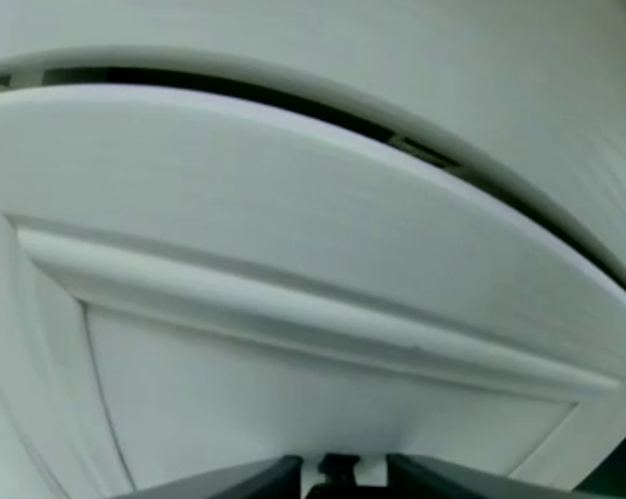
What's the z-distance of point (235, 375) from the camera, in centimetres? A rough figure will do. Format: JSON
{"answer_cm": 8}
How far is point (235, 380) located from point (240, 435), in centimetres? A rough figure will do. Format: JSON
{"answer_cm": 3}
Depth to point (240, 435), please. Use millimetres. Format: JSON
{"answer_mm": 86}
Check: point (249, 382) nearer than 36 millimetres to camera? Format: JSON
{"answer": false}
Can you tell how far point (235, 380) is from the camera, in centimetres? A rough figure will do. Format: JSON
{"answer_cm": 8}
